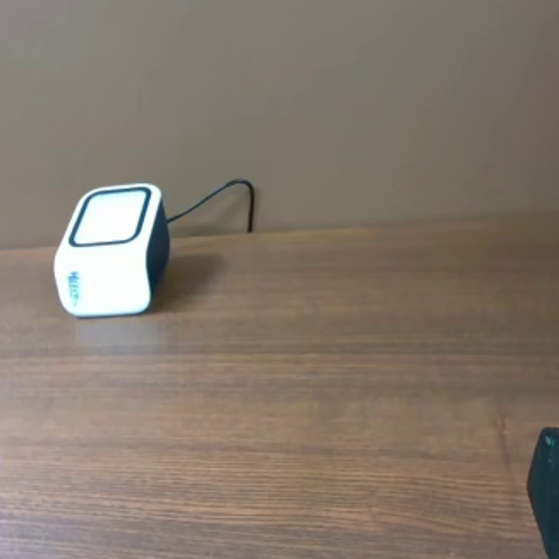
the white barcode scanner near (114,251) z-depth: 50.0 centimetres
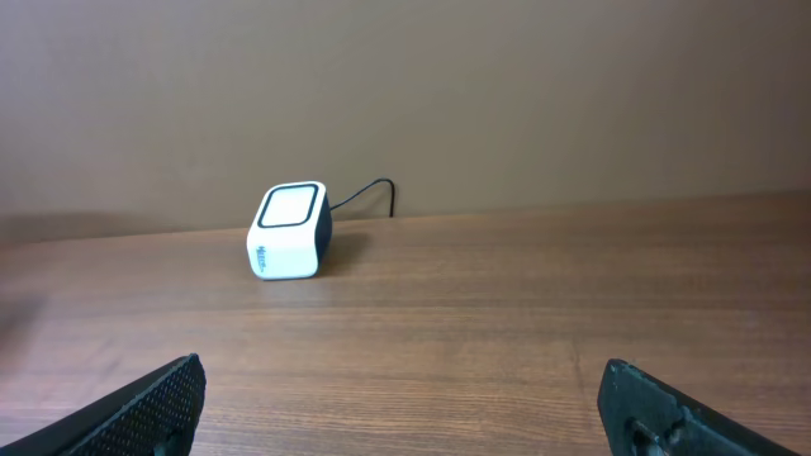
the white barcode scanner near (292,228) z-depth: 50.4 centimetres
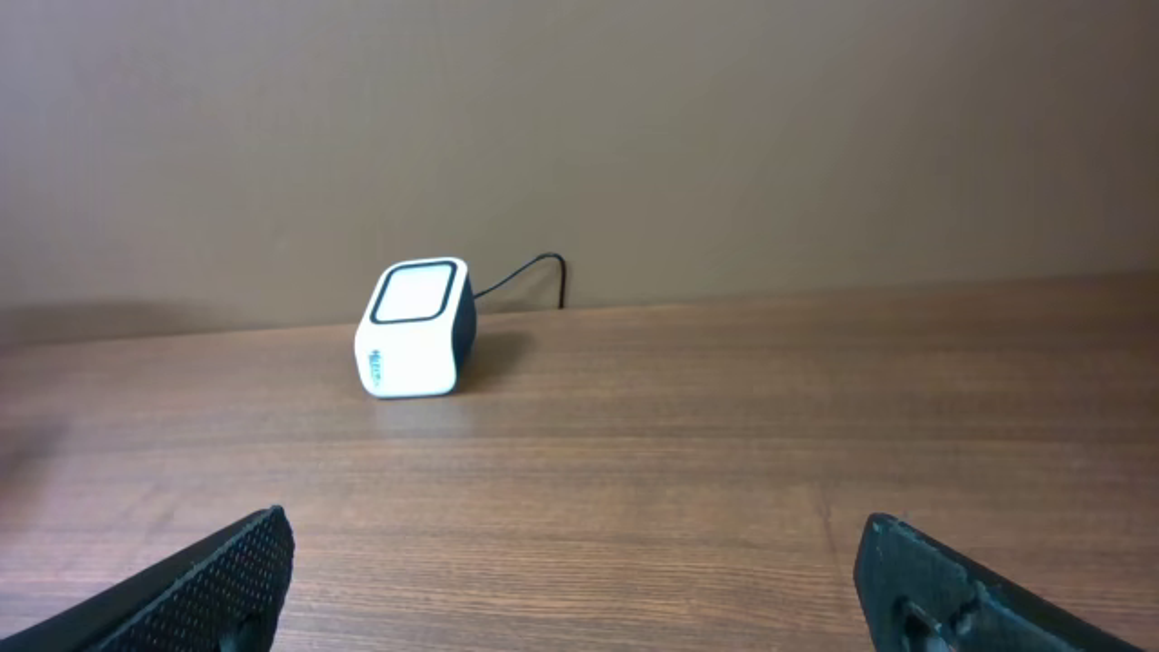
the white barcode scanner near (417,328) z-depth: 50.0 centimetres
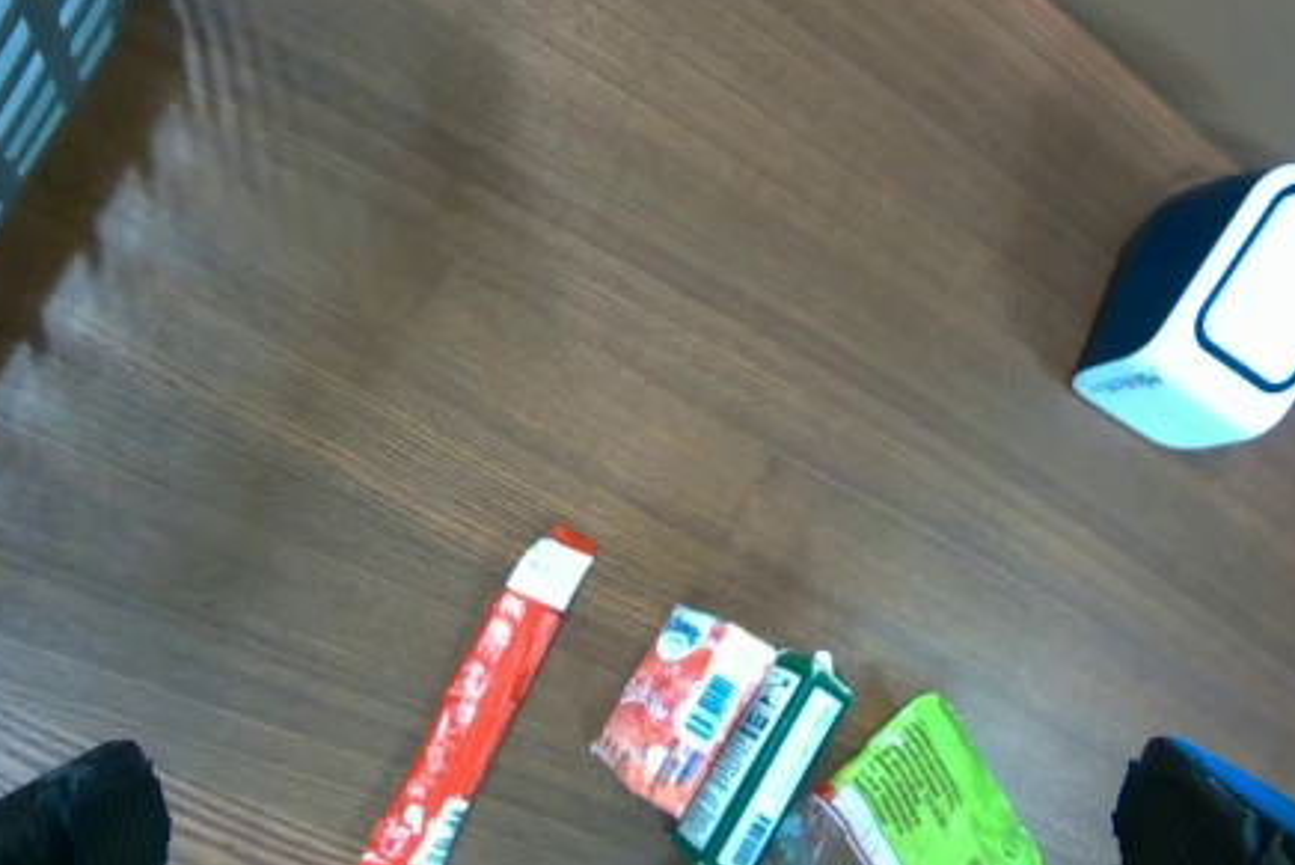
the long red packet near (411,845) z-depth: 37.4 centimetres
